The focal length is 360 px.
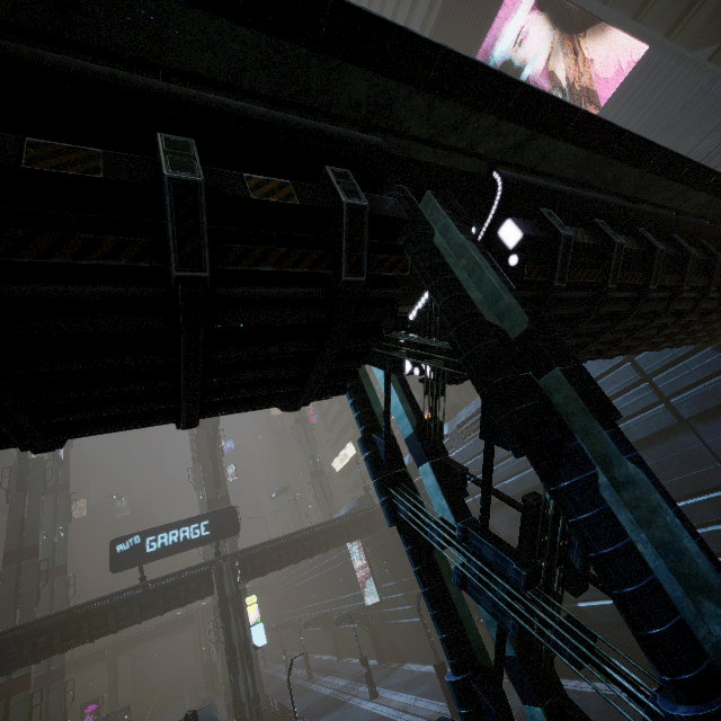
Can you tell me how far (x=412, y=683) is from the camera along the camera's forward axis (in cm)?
2561

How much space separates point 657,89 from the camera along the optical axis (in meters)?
21.4

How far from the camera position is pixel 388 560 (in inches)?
1255

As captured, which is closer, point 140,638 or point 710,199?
point 710,199

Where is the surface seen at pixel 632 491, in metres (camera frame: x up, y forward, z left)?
(-1.14, 3.12, -2.36)

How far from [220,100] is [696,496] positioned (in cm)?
1811

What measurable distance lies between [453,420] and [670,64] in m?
24.4

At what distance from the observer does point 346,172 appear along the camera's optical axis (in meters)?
3.34

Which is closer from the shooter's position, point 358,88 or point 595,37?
point 358,88

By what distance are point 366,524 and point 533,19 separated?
60.6 meters

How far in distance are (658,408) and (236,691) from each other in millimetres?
28876

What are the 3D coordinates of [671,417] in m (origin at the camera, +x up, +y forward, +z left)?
(-2.07, 13.14, -11.35)

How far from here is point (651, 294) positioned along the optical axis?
6199 millimetres

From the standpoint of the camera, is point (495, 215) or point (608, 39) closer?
point (495, 215)

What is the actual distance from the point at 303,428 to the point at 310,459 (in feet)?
17.0

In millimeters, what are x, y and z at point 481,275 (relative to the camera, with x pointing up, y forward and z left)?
(1019, 4320, -1451)

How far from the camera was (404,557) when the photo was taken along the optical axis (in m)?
29.5

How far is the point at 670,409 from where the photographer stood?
43.3 ft

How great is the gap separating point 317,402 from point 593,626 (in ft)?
196

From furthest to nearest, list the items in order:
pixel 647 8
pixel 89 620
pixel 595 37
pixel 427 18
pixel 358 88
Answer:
pixel 595 37, pixel 427 18, pixel 647 8, pixel 89 620, pixel 358 88

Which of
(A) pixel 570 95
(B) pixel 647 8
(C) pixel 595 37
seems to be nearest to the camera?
(B) pixel 647 8

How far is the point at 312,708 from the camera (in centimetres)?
2936

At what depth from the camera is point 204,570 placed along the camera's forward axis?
2553cm
